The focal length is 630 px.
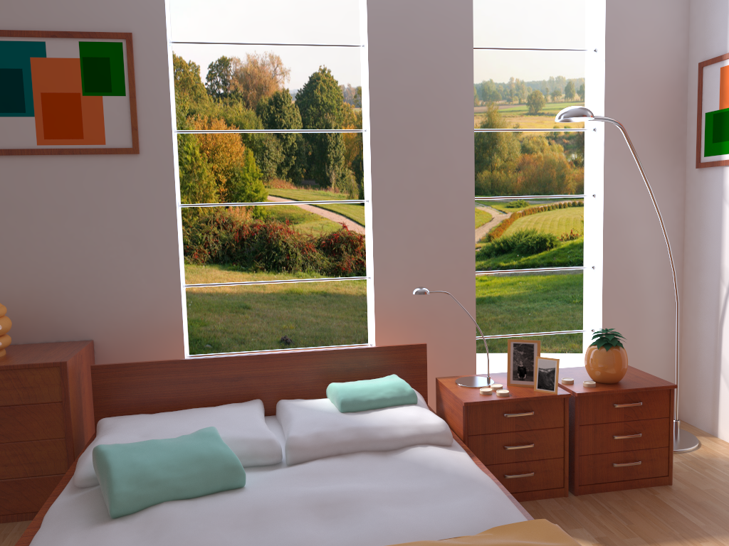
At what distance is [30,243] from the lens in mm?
2739

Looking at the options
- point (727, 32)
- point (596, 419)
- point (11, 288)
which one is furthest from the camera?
point (727, 32)

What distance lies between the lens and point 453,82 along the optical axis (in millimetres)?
3003

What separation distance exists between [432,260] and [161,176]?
131cm

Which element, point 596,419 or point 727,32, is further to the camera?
point 727,32

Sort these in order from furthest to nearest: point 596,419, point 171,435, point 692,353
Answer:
point 692,353 > point 596,419 > point 171,435

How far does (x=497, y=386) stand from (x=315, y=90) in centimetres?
317

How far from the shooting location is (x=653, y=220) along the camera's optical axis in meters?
3.26

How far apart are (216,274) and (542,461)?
3121 millimetres

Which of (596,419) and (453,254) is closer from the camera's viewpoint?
(596,419)

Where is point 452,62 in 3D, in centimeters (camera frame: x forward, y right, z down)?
(299, 42, -100)

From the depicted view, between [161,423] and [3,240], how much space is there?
3.65ft

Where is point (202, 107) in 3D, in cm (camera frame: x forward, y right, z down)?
(476, -122, -125)

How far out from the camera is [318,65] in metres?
4.92

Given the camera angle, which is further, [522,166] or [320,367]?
[522,166]

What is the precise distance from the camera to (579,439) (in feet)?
8.27

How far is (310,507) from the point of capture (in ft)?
5.98

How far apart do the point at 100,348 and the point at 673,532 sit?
243 centimetres

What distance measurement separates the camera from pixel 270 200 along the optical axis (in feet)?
16.3

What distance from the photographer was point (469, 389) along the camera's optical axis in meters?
2.58

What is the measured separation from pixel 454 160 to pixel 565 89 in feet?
7.74

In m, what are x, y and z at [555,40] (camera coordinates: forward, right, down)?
(4.88, 1.48, -1.80)

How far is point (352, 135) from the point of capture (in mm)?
5006
